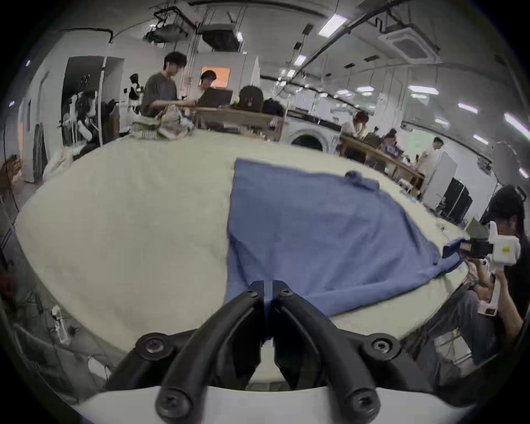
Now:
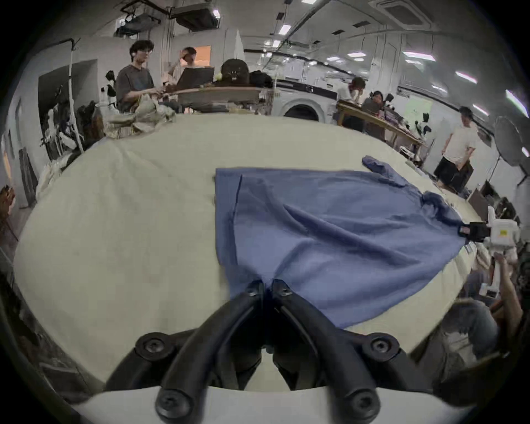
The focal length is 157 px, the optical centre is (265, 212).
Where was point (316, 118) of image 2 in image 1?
[320, 148]
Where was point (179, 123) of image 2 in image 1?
[197, 137]
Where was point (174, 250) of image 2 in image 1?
[193, 228]
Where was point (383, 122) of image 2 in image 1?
[383, 155]
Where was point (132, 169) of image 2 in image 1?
[156, 166]
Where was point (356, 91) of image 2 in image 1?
[360, 124]
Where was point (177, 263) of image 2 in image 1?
[195, 237]
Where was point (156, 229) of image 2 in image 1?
[178, 211]
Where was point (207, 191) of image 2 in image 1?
[224, 192]
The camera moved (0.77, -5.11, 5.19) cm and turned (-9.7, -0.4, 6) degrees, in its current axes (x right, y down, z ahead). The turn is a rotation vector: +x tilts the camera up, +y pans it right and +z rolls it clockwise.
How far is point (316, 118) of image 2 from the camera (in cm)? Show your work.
In image 1: (320, 148)
Lens distortion: too large to triangulate
Depth ≈ 127.4 cm
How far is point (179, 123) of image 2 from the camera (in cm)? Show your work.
In image 1: (197, 137)
Lens distortion: too large to triangulate
Depth ≈ 59.3 cm
